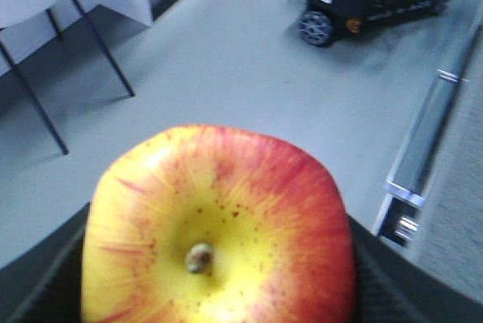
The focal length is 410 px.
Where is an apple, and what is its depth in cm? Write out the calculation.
Pixel: (216, 235)
Edges: (85, 234), (350, 234)
Size in the image = 350 - 85 = 265 px
Actual size ≈ 6.0 cm
Depth = focal length * actual size / size in the image = 410 * 6.0 / 265 = 9.3 cm
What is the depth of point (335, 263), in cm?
9.0
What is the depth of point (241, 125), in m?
1.539
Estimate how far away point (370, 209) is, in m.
1.332
